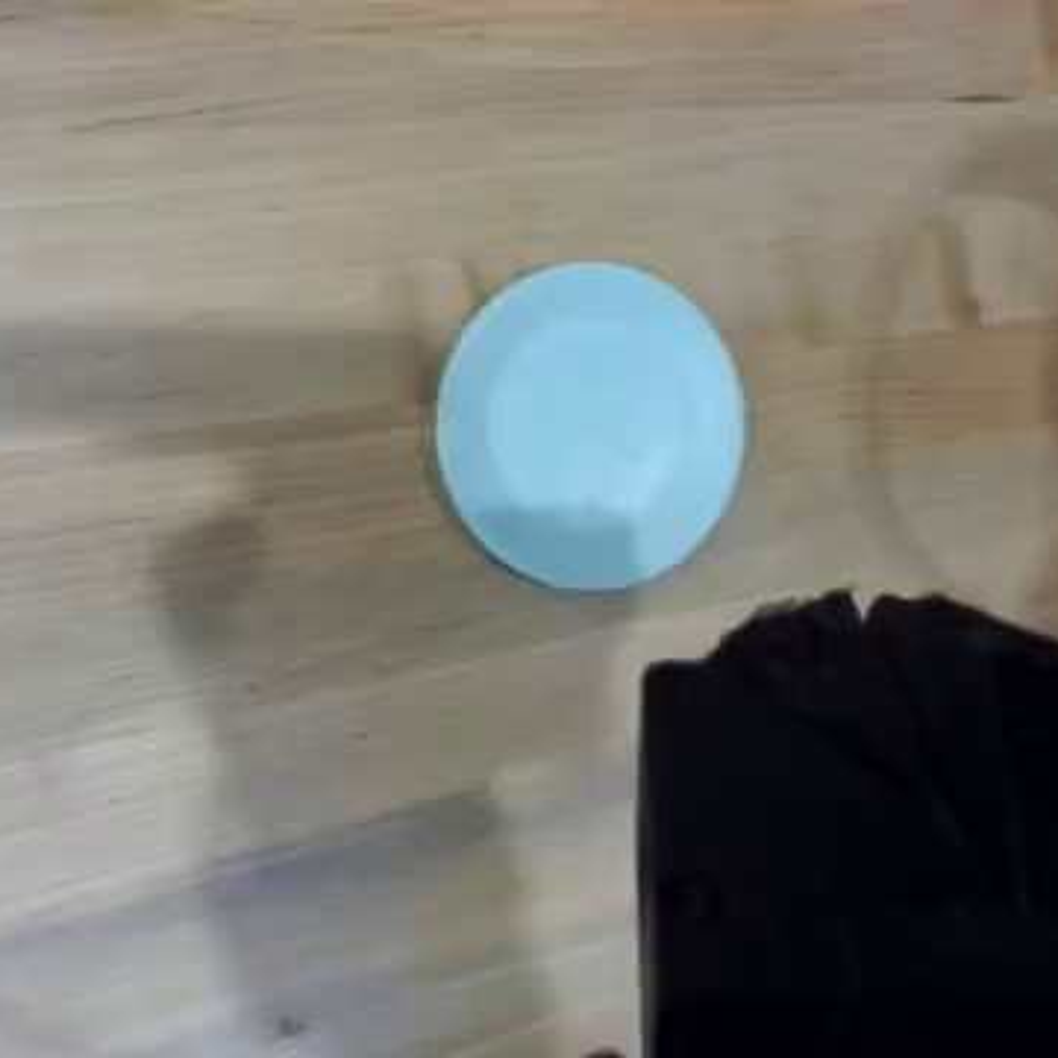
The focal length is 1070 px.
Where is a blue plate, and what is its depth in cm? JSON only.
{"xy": [589, 401], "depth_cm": 37.8}
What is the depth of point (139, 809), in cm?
33.5
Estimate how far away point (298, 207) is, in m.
0.342
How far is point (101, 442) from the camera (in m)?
0.325
